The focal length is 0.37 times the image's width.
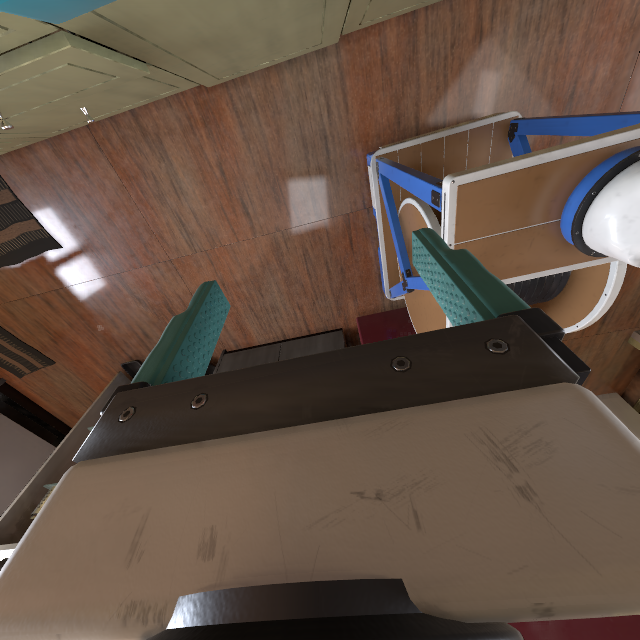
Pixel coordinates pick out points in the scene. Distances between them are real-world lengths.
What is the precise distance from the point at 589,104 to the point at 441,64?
2.090 ft

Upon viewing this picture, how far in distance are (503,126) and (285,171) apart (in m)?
0.851

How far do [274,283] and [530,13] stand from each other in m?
1.422

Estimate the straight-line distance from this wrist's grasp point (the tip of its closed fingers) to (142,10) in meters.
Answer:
0.619

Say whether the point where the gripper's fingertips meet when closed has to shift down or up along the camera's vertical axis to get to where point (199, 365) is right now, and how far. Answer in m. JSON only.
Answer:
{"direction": "down", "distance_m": 0.048}

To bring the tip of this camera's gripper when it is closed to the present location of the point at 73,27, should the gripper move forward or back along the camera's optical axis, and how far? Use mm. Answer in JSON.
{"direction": "forward", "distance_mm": 265}

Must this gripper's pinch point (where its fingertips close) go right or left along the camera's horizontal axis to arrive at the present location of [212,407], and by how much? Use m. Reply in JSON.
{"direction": "left", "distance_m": 0.022}

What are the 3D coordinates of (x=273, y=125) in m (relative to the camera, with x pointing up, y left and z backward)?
(0.791, 0.189, -1.065)

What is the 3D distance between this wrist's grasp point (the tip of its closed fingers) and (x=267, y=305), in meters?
1.457

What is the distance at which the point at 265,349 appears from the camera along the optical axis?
1.661 meters

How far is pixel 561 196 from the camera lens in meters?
0.467

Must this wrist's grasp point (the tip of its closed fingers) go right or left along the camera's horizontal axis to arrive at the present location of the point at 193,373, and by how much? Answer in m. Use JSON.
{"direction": "left", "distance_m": 0.051}

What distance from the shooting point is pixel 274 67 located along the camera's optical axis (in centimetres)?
96.5

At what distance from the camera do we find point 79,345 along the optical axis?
1.726 m

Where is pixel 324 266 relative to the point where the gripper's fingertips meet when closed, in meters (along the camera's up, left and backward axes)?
(0.265, -0.028, -1.281)

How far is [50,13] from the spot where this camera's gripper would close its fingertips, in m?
0.400

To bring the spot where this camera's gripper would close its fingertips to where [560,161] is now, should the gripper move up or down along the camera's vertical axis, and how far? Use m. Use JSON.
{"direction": "up", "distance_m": 0.236}

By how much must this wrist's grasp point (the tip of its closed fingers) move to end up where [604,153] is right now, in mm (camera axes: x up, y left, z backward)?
(245, -470, -279)

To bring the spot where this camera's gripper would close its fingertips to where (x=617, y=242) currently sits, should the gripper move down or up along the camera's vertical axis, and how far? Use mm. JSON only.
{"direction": "up", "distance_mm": 95}

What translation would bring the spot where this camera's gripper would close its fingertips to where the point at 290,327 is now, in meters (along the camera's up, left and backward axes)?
(-0.076, 0.185, -1.523)
